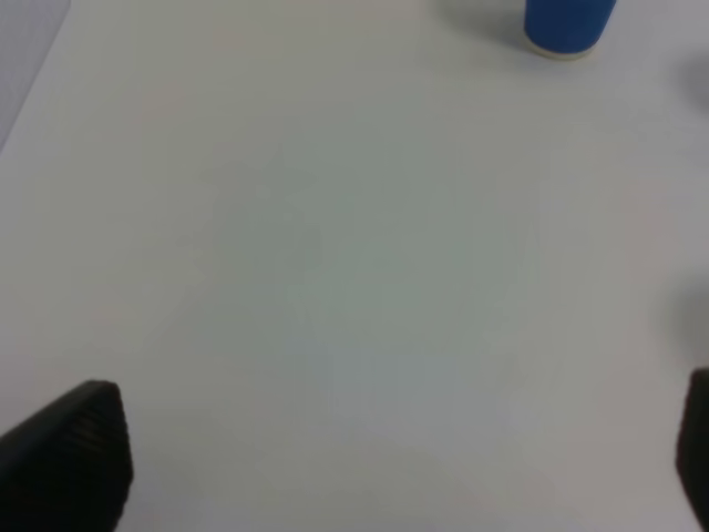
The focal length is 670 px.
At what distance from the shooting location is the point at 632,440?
311 millimetres

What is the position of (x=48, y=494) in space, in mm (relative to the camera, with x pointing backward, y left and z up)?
(-94, 43, -31)

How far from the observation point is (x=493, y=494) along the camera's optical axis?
0.296 m

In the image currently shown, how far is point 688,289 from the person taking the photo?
36.1cm

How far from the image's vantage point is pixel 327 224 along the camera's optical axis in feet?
1.280

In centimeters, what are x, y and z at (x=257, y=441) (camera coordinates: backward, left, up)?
(-31.1, 4.8, -7.9)

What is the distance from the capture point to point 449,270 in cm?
37.0

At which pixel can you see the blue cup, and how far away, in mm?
(569, 26), 428 mm

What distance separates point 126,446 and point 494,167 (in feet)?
1.082

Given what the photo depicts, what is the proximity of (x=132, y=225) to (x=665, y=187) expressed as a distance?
31.4 cm

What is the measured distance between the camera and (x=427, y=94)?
450 mm

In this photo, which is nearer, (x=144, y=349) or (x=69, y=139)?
(x=144, y=349)

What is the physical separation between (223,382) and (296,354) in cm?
3.8

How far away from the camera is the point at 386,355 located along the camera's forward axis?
0.338 m

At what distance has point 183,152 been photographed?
0.425 m

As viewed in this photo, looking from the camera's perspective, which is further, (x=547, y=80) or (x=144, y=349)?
(x=547, y=80)

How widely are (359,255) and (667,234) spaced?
0.174 metres

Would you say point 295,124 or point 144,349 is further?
point 295,124
